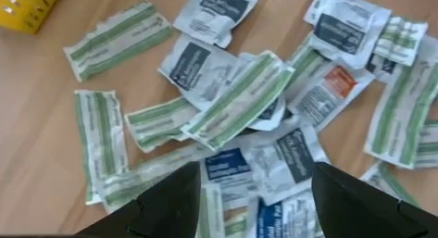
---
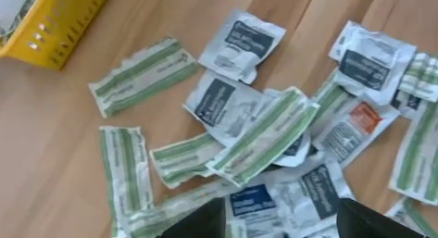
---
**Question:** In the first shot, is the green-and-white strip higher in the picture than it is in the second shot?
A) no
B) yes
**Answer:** B) yes

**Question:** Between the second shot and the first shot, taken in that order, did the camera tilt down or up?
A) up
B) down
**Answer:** B) down

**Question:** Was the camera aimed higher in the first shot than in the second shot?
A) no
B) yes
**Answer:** A) no

